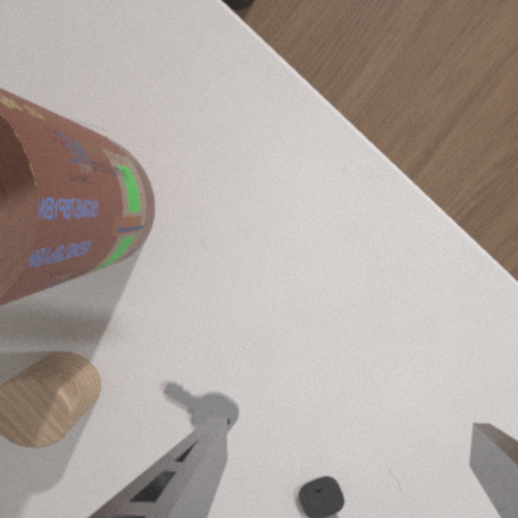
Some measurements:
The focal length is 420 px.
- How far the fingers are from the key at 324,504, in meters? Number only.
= 0.148
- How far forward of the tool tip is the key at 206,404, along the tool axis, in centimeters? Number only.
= 10.2
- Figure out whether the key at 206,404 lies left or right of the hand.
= left
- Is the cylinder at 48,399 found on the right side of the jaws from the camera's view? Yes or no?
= No.
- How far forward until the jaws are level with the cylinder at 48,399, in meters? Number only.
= 0.065
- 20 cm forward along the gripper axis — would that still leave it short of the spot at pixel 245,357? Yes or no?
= No.
